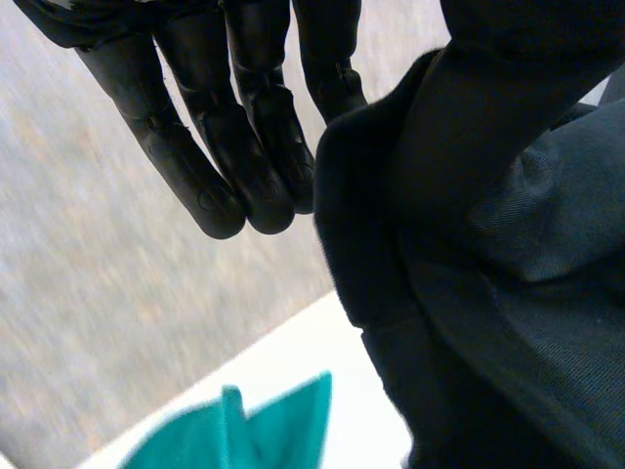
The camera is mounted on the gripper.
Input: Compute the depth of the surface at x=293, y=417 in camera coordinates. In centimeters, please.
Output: 37.6 cm
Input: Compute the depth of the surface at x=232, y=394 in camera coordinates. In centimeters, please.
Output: 42.4 cm
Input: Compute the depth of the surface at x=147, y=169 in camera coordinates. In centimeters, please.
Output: 53.1 cm
